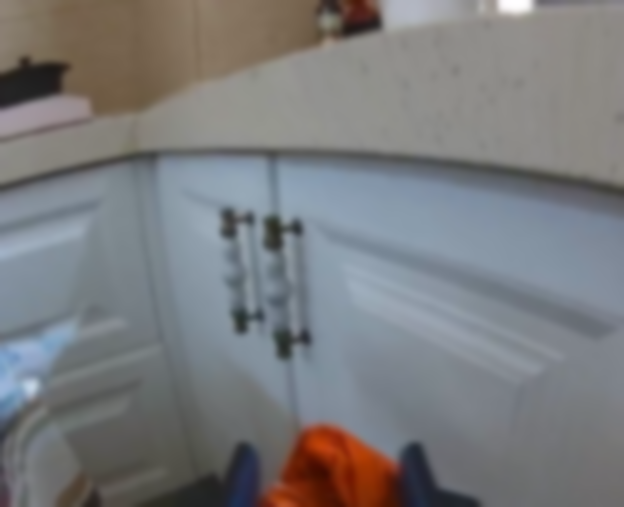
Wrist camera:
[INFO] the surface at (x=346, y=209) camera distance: 31.5 cm
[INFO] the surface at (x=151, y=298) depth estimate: 77.3 cm
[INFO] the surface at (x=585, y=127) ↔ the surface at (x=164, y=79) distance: 99.7 cm
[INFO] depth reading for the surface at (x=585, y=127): 13.6 cm
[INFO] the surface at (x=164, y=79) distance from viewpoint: 97.8 cm
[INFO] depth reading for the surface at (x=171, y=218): 70.0 cm
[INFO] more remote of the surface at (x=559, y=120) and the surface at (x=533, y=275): The surface at (x=533, y=275)
